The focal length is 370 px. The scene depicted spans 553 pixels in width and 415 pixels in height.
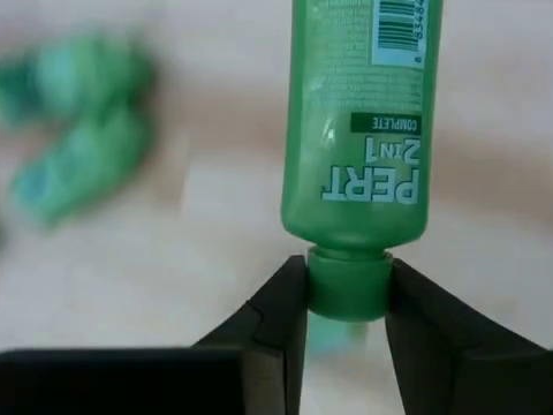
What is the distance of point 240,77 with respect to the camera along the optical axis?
0.202 metres

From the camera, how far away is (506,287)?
0.616 ft

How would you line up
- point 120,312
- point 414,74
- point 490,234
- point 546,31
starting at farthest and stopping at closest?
point 120,312 → point 490,234 → point 546,31 → point 414,74

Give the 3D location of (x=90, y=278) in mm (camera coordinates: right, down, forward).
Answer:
(-134, 51, 281)

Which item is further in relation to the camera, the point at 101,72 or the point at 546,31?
the point at 101,72

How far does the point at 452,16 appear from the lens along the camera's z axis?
16.1 cm

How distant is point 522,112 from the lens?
0.534 ft

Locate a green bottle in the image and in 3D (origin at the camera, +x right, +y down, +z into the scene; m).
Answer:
[358,138], at (0.018, -0.015, 0.082)

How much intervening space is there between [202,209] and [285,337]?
17.8cm

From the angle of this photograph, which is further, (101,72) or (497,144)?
(101,72)

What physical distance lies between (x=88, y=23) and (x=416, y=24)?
0.208 metres

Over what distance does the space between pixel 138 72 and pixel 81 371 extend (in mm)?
202

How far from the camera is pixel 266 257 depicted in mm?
229

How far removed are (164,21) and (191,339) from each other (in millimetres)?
203

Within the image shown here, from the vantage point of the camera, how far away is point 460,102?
17.0 cm

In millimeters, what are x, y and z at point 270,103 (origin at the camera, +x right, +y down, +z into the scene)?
(-3, -56, 200)

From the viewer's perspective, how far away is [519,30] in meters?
0.154

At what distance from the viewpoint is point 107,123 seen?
20.7cm
